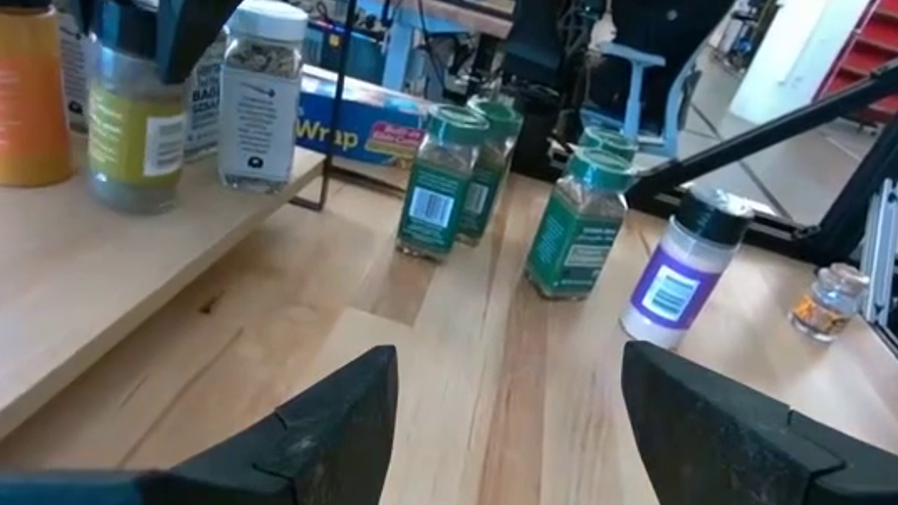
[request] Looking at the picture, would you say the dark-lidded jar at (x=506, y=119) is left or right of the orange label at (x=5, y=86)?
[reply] Right.
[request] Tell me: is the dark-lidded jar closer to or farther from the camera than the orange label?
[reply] Farther.
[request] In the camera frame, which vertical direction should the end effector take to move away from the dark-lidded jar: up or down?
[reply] Down.
